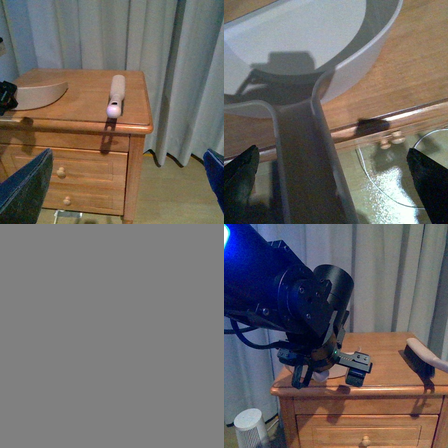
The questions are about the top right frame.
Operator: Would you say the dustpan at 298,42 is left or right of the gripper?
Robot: Left.
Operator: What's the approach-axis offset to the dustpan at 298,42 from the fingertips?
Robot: Roughly 14.0 cm.
